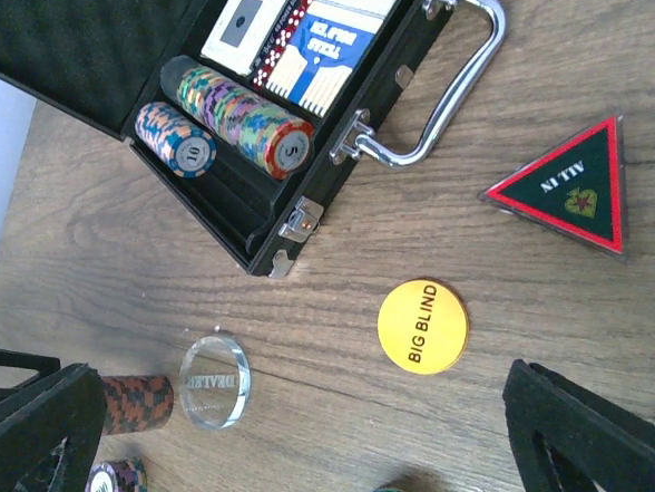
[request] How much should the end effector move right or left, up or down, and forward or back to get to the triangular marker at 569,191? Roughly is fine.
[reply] Head 12 centimetres right, 1 centimetre up and 11 centimetres forward.
